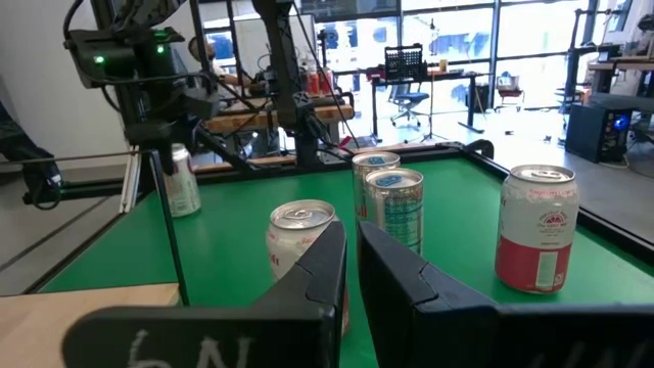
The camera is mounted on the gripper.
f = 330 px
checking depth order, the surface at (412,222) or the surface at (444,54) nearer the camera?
the surface at (412,222)
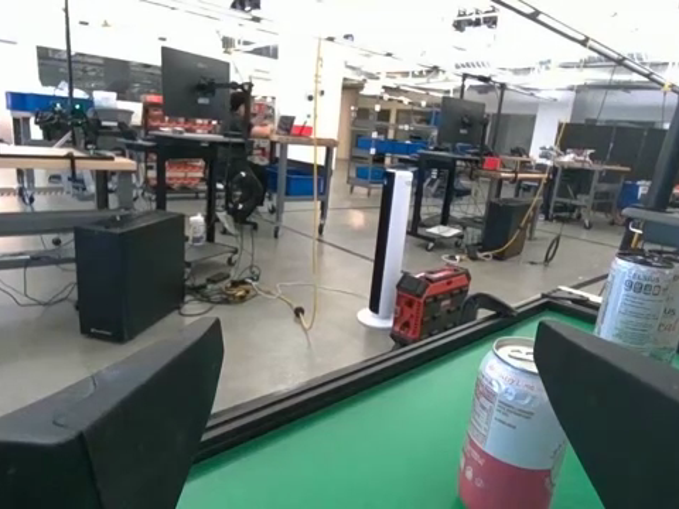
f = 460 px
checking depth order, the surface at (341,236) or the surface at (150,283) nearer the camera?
the surface at (150,283)
